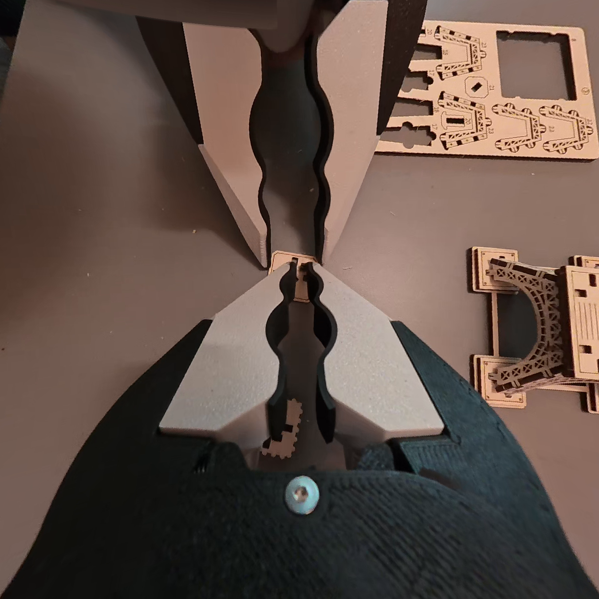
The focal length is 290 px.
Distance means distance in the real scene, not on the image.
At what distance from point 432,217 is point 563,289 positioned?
69 mm

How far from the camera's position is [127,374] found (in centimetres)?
14.8

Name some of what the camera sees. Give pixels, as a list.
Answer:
- strip (300, 283)
- plate (281, 258)

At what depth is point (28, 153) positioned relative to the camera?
161 millimetres

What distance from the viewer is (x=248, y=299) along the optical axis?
104 mm

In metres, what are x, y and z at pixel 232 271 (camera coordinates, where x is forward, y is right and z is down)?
(0.157, -0.036, -0.015)

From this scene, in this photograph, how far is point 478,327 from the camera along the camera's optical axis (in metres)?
0.16

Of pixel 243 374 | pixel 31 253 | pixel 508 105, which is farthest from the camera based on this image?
pixel 508 105

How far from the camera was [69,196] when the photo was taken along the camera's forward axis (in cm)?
15.9

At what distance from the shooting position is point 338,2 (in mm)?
104

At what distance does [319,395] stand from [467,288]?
125mm

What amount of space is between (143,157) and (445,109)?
179 millimetres

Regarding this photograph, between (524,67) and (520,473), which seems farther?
(524,67)

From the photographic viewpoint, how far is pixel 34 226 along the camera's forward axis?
0.512 ft

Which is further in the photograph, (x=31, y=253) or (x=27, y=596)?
(x=31, y=253)

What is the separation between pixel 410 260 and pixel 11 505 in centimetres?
22.7

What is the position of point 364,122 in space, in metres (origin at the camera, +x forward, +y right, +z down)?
(0.114, 0.026, -0.070)

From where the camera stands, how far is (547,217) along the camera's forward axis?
16.8 centimetres
